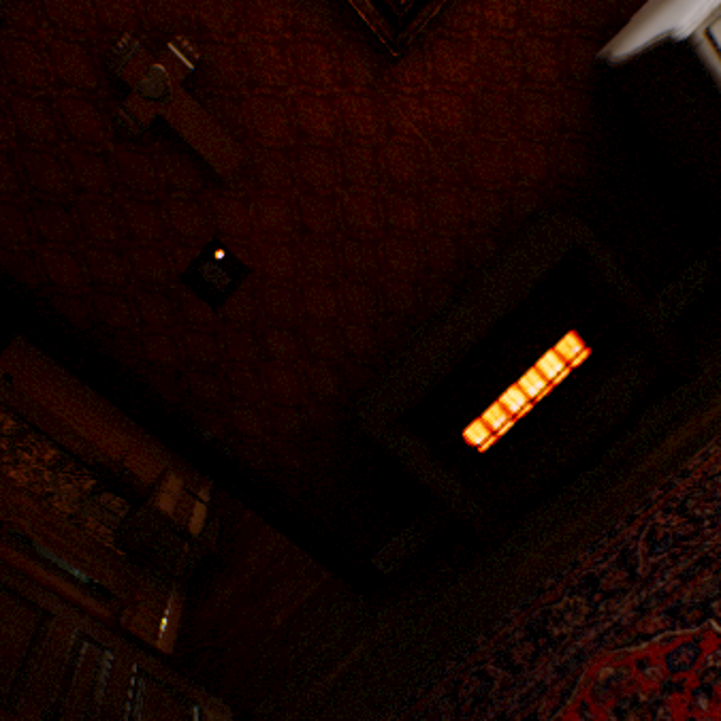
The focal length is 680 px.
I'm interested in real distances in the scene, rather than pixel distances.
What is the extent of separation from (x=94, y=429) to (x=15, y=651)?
476 centimetres

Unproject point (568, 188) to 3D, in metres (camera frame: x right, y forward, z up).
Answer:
(0.94, 3.27, 0.74)

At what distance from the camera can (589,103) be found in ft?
10.5

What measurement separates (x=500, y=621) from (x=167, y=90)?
2560 mm

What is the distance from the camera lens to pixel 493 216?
3272mm

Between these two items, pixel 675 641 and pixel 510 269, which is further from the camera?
pixel 510 269

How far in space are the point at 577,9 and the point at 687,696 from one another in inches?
106

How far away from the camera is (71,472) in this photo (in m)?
6.90

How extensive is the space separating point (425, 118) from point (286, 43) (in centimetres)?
63

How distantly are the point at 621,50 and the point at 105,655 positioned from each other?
3707 millimetres

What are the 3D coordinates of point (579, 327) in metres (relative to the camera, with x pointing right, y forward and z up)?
(0.95, 3.05, 0.12)

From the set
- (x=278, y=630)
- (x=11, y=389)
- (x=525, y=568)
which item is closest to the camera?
(x=525, y=568)

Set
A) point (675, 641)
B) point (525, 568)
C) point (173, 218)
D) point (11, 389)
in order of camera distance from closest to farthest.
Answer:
point (675, 641) < point (525, 568) < point (173, 218) < point (11, 389)

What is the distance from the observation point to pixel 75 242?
313 centimetres

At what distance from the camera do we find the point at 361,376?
3401mm

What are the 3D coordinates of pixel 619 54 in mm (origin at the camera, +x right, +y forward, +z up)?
(955, 2771, 1092)

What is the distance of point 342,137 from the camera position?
3.13m

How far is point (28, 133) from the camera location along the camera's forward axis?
9.88ft

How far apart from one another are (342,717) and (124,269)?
2327 millimetres

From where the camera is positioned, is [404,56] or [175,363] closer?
[404,56]

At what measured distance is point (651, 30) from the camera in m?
2.65

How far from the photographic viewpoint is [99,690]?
127 inches

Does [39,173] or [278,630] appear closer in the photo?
[39,173]
